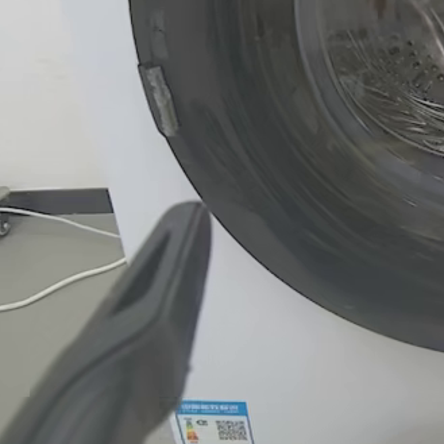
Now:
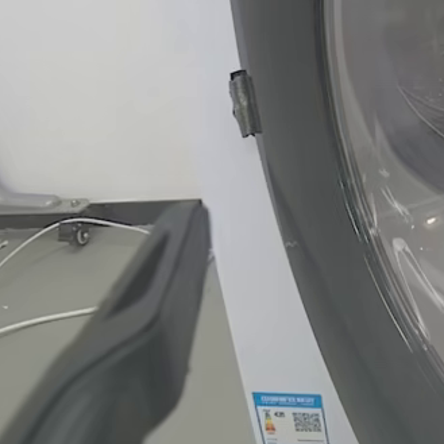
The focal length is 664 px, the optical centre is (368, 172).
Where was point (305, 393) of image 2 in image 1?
[228, 400]
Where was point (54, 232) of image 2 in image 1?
out of view
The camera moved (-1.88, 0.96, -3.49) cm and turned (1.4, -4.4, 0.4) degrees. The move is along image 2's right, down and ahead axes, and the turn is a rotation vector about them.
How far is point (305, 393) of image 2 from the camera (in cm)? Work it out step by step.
Match in image 1: (228, 400)
Lens distortion: small
Corrected for the turn = (228, 400) rotated by (-1.4, 4.4, -0.4) degrees = (281, 416)
Shift in x = 281 - 305 = -24 px
Pixels from centre = 281 - 368 = -87 px
Depth = (focal length * move right - pixels from centre * move ahead) / shift = (664 * (-1.88) - (-87) * (-3.49)) / (-24) = (-1248.32 - 303.63) / (-24) = -1551.95 / (-24) = 64.7 cm
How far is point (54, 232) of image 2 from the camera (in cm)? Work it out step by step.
Match in image 1: out of view, so can't triangulate
Depth by eye ≈ 128.6 cm
